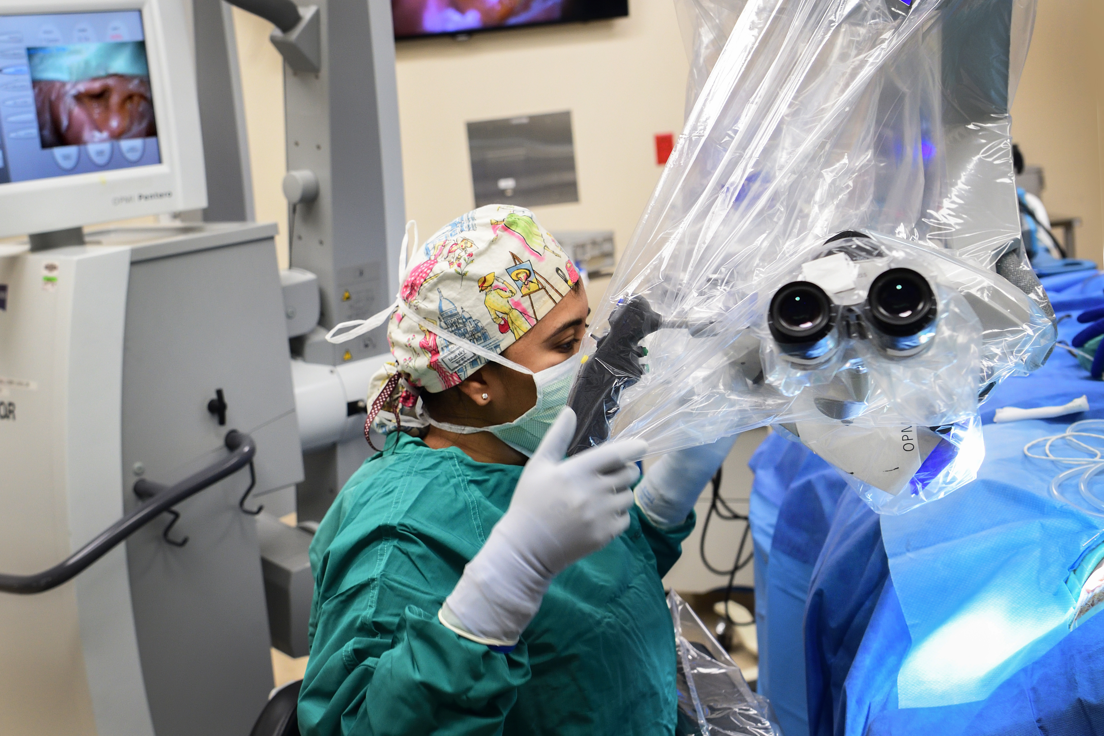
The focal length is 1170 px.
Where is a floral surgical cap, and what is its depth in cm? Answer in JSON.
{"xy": [467, 304], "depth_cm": 103.0}
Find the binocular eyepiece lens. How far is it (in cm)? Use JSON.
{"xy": [803, 321], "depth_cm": 82.7}
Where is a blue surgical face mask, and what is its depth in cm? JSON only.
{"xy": [537, 414], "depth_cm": 106.2}
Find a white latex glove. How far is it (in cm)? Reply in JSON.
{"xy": [544, 532], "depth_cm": 87.3}
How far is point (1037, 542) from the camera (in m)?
0.957
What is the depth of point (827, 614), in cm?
112.1
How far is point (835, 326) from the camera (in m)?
0.830
